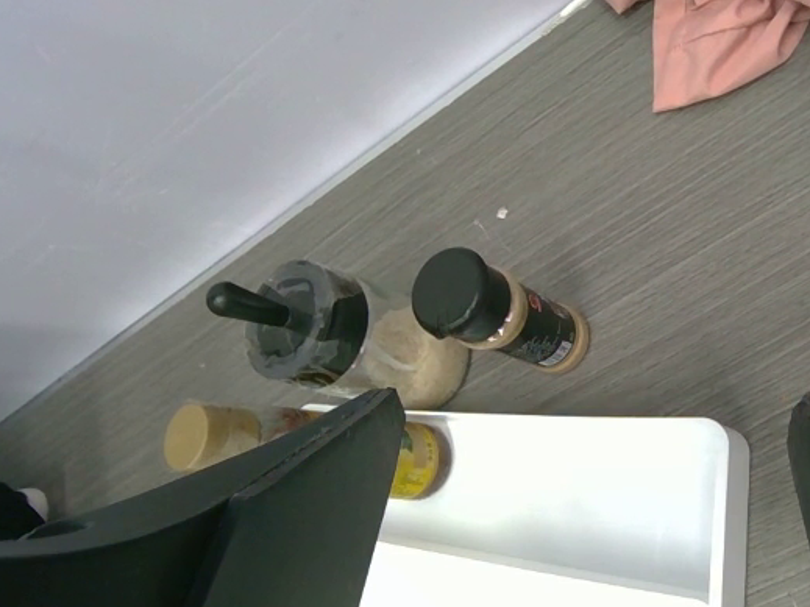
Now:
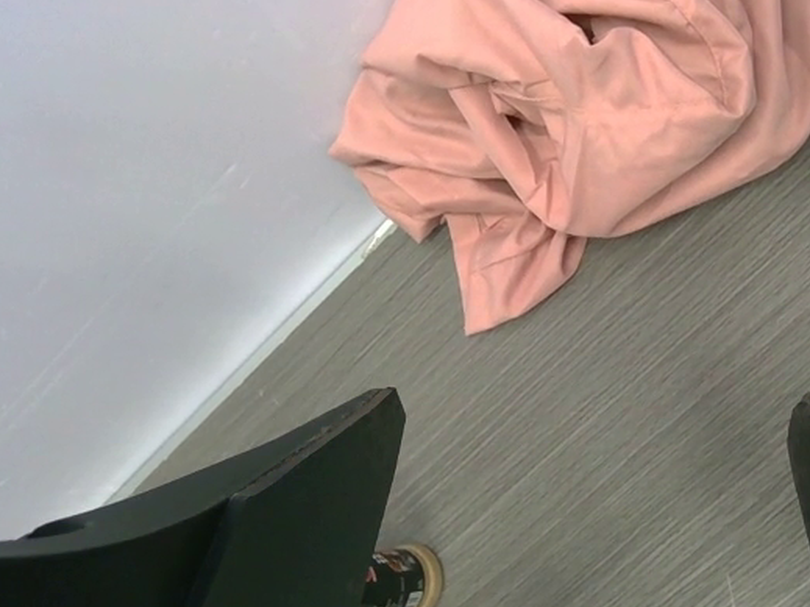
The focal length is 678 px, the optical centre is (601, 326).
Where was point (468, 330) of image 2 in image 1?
[657, 107]
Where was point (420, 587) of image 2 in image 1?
[570, 340]
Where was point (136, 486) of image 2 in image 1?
[272, 232]
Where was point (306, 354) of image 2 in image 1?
[473, 119]
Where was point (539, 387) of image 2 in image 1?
[725, 170]
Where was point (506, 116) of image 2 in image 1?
out of view
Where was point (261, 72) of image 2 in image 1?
out of view
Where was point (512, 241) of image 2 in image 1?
[730, 13]
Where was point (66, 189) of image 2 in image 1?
out of view
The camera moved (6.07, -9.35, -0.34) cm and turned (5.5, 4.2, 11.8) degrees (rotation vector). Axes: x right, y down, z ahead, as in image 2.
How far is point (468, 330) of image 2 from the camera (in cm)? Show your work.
In image 1: (657, 107)
Lens distortion: small
Without the rotation = (657, 107) rotated by (-5.5, -4.2, -11.8) degrees = (569, 175)
Parallax in y = 175 - 330 = -155 px
Pixels from centre = 175 - 326 = -151 px
Depth = (focal length × move down - pixels from centre × move ahead) / parallax = (678 × (-9.35) - (-151) × (-0.34)) / (-155) = (-6339.3 - 51.34) / (-155) = -6390.64 / (-155) = 41.2 cm
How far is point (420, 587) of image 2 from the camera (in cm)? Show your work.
In image 1: (570, 340)
Lens distortion: small
Without the rotation = (570, 340) rotated by (-5.5, -4.2, -11.8) degrees = (530, 417)
Parallax in y = 417 - 587 = -170 px
Pixels from centre = 417 - 326 = 91 px
Depth = (focal length × move down - pixels from centre × move ahead) / parallax = (678 × (-9.35) - 91 × (-0.34)) / (-170) = (-6339.3 - (-30.94)) / (-170) = -6308.36 / (-170) = 37.1 cm
